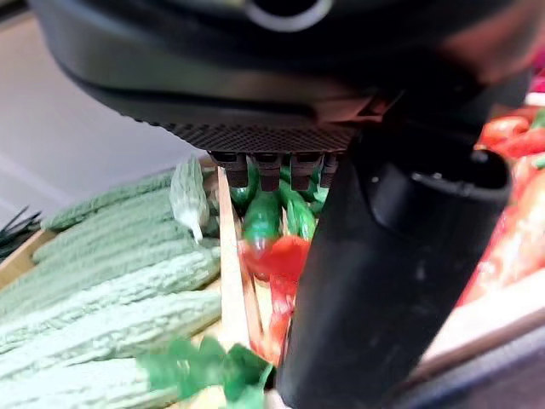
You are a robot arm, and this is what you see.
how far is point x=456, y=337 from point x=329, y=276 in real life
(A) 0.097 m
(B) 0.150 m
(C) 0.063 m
A
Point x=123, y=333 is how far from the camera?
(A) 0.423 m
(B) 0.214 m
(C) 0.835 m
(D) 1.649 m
B
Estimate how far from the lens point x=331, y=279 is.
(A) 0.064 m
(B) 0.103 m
A
